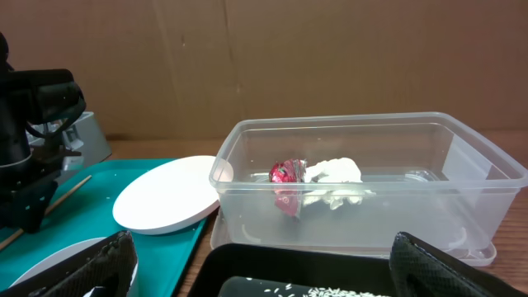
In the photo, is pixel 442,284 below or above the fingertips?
below
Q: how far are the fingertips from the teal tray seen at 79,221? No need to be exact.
43 cm
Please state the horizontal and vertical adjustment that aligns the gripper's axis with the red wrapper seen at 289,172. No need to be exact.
right 4 cm; down 13 cm
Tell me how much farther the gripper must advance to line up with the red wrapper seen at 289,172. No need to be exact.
28 cm
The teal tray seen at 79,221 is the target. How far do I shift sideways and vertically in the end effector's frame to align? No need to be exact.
left 28 cm; down 20 cm
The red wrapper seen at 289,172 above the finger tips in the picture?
yes
